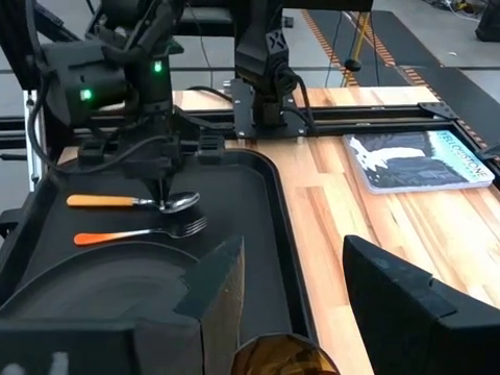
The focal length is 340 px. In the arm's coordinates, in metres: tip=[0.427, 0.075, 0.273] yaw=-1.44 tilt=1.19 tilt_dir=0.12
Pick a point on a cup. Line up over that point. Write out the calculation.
Cup: at (284, 357)
Spot straight below the gripper: below the picture
Offset right in the picture ≈ 0.011 m
Offset up in the picture ≈ 0.040 m
Picture right, in the arm's axes = (cos(yaw), sin(yaw)) = (cos(-1.44), sin(-1.44)) = (0.130, -0.991)
Picture up, in the arm's axes = (-sin(yaw), cos(yaw)) = (0.991, 0.130)
Move = offset right · picture right + offset up · picture up = 0.011 · (0.130, -0.991) + 0.040 · (0.991, 0.130) = (0.041, -0.006) m
New position = tip + move = (0.427, 0.075) + (0.041, -0.006) = (0.468, 0.069) m
Length of the move = √(0.041² + (-0.006)²) = 0.041 m
Lined up already (within 0.02 m)? 0.041 ≥ 0.02, so no
